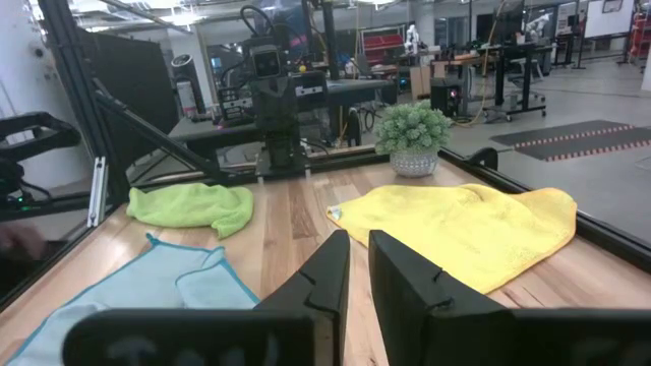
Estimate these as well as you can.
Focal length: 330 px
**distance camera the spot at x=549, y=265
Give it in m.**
around 0.364m

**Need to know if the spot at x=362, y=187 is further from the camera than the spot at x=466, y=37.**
no

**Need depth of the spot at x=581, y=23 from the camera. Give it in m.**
around 4.362m

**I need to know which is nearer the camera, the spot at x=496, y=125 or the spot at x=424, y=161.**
the spot at x=424, y=161

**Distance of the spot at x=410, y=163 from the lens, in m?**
around 0.634m

